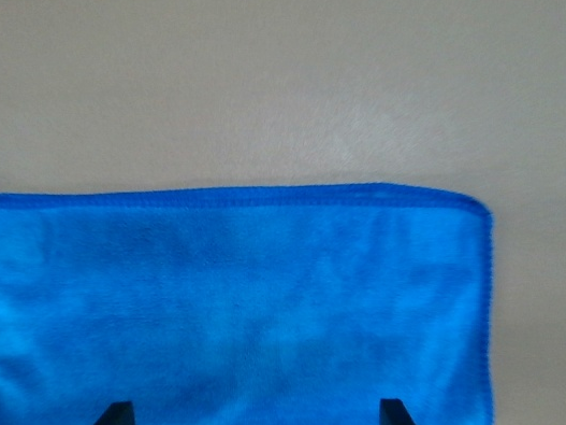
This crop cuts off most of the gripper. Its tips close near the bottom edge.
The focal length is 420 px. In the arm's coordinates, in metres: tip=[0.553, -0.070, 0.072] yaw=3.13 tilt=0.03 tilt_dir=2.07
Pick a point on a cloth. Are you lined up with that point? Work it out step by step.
Cloth: at (255, 314)
Where the gripper would land: (263, 342)
Error right in the image ~ -0.005 m
Error up in the image ~ 0.016 m
Image right, in the arm's axes = (cos(yaw), sin(yaw)) = (cos(3.13), sin(3.13)) = (-1.000, 0.012)
Image up, in the arm's axes = (-sin(yaw), cos(yaw)) = (-0.012, -1.000)
Move = error right * image right + error up * image up = -0.005 * (-1.000, 0.012) + 0.016 * (-0.012, -1.000) = (0.005, -0.016) m
New position = tip + move = (0.553, -0.070) + (0.005, -0.016) = (0.558, -0.086) m
Distance to move = sqrt(0.005**2 + (-0.016)**2) = 0.017 m
Lined up (within 0.02 m)? 0.017 < 0.02, so yes
